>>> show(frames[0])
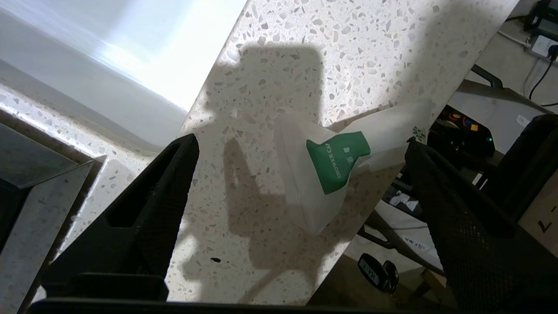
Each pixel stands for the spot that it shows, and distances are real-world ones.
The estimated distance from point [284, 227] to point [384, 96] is 10.1 cm.
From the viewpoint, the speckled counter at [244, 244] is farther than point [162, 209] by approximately 9.1 cm.
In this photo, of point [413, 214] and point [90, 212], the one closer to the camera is point [90, 212].
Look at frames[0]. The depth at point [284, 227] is 18.2 cm.
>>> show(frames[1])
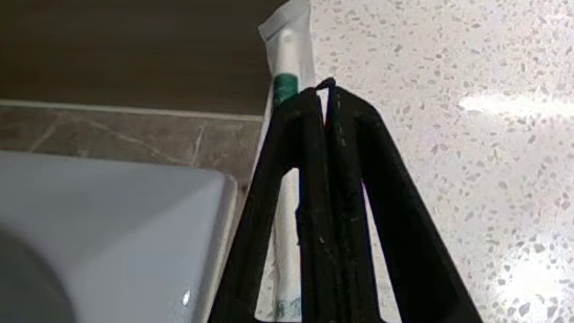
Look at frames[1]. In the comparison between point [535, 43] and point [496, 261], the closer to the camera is point [496, 261].
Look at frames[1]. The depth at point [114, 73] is 66.8 cm.
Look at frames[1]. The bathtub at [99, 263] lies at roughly 61.5 cm from the camera.
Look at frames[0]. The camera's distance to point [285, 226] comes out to 18.2 cm.
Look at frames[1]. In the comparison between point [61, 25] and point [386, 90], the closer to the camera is point [386, 90].
